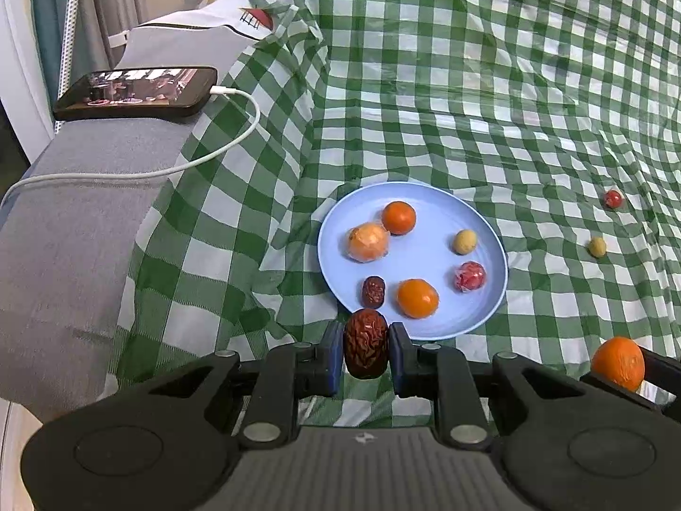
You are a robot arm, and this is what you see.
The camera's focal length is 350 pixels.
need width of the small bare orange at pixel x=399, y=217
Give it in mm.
~39 mm
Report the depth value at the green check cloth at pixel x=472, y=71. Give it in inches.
~22.7 in
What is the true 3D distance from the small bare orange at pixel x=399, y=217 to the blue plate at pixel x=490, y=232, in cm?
~10.8 cm
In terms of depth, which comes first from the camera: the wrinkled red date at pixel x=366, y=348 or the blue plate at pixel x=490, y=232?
The wrinkled red date
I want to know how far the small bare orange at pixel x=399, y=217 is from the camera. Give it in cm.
~37.9 cm
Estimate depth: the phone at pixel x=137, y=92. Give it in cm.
~24.2 cm
